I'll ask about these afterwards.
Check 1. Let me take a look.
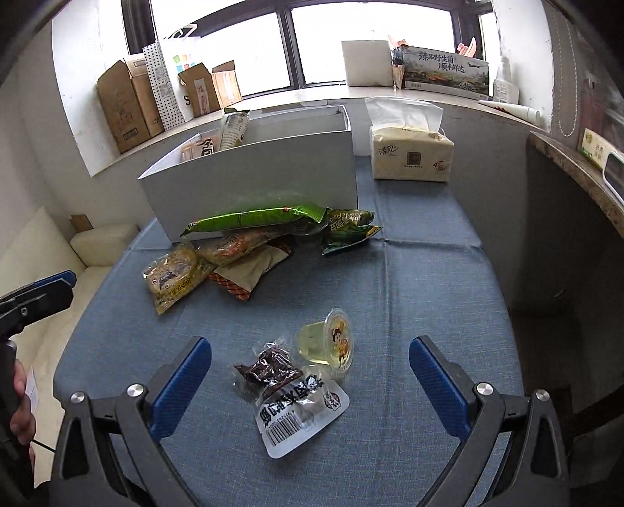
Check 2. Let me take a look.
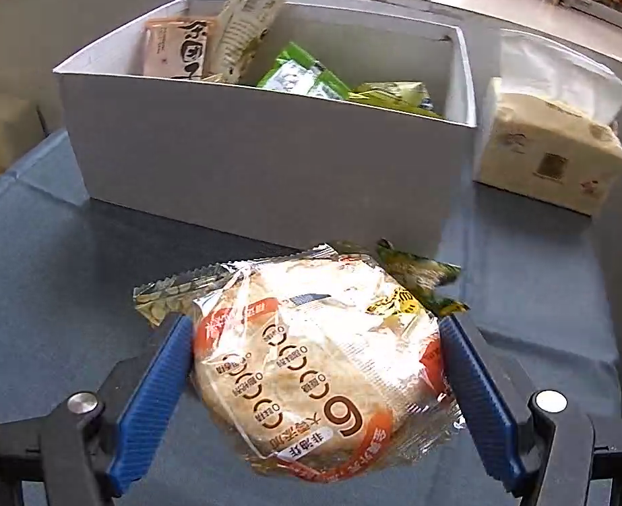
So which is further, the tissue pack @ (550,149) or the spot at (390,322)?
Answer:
the tissue pack @ (550,149)
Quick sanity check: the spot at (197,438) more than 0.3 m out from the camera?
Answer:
nope
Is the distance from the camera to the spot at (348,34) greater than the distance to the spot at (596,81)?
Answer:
yep
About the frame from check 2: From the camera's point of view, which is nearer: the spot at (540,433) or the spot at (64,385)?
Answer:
the spot at (540,433)
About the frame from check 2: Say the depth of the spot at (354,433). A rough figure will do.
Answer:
0.09 m
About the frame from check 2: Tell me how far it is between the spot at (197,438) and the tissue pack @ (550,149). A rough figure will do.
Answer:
0.34 m
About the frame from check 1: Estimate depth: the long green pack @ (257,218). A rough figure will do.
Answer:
0.22 m
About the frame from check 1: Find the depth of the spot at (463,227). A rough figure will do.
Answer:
0.26 m
